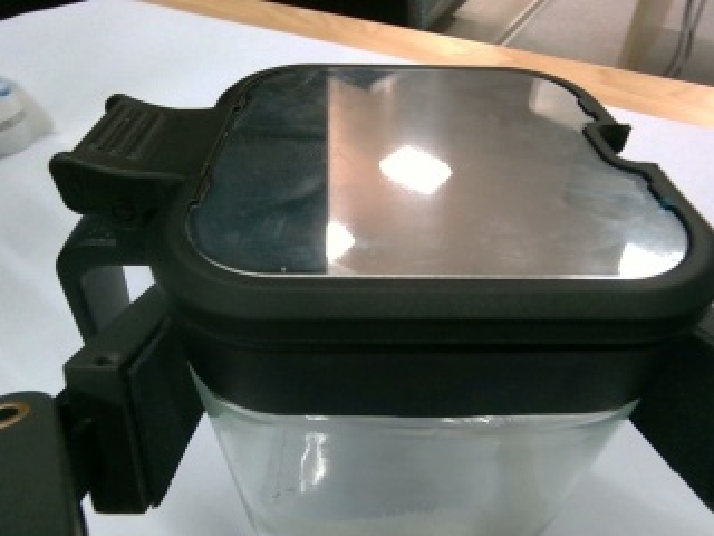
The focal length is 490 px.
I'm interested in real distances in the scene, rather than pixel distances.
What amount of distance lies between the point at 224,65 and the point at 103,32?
149mm

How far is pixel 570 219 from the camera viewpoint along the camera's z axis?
63 millimetres

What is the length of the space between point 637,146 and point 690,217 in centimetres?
23.2

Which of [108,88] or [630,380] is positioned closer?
[630,380]

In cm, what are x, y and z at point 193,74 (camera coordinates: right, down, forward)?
(-12.2, -14.4, 36.2)

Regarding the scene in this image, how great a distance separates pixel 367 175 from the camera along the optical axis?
0.07m

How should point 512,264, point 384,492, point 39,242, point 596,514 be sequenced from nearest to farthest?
point 512,264 < point 384,492 < point 596,514 < point 39,242

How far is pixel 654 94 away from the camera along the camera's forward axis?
322mm

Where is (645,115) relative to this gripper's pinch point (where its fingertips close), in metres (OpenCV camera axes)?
(0.158, -0.096, 0.167)

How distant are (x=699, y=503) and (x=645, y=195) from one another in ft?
0.44

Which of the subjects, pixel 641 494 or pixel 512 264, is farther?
pixel 641 494

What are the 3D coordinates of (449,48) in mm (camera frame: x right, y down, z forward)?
(75, -178, 391)

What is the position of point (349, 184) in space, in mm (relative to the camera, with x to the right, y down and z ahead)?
(-1, -12, 67)

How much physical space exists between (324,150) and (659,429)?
2.77 inches

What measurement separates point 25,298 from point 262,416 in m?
0.22

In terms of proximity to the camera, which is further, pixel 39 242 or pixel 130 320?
pixel 39 242

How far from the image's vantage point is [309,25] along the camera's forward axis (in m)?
0.44

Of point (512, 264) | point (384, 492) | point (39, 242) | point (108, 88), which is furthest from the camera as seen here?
point (108, 88)

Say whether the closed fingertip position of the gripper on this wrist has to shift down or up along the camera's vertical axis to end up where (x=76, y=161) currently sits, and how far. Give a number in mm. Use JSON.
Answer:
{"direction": "up", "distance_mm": 22}

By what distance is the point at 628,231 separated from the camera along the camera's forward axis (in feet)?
0.20

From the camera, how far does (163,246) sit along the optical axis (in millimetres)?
61

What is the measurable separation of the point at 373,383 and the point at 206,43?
409 millimetres

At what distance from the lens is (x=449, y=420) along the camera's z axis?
6.6 cm

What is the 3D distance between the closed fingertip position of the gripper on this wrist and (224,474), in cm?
10.4

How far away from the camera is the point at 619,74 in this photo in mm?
344

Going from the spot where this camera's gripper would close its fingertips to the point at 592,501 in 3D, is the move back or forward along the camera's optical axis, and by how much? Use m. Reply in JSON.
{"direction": "forward", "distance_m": 0.040}

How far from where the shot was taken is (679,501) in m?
0.15
